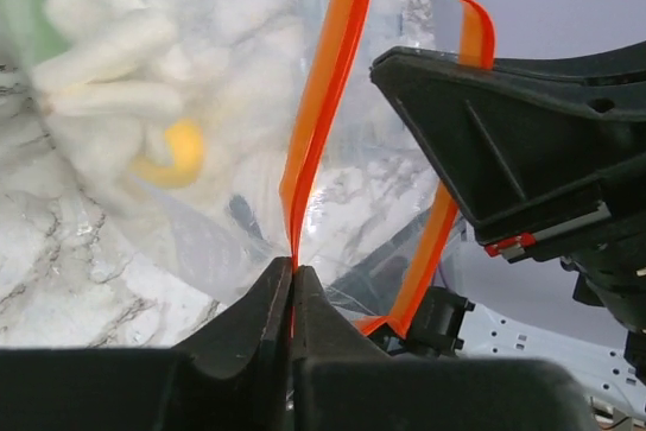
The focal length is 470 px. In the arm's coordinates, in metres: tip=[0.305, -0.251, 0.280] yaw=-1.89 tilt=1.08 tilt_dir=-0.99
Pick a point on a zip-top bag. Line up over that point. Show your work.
Zip-top bag: pixel (225, 44)
Where the gripper would land: (15, 217)
Error right in the picture: about 0.182 m
Error up in the picture: about 0.147 m
Picture right, in the arm's axes = (cos(yaw), sin(yaw)) = (cos(-1.89), sin(-1.89)) = (-0.314, -0.949)
Picture up, in the arm's axes = (-sin(yaw), cos(yaw)) = (0.949, -0.314)
Move = error right * picture right + error up * picture up = 0.182 * (-0.314, -0.949) + 0.147 * (0.949, -0.314) = (0.082, -0.219) m
Target = tip + move = (0.305, -0.251) + (0.082, -0.219) = (0.387, -0.470) m
Length of the move = sqrt(0.082^2 + (-0.219)^2) = 0.234 m
Lined up to begin with (within 0.02 m)? 0.234 >= 0.02, so no
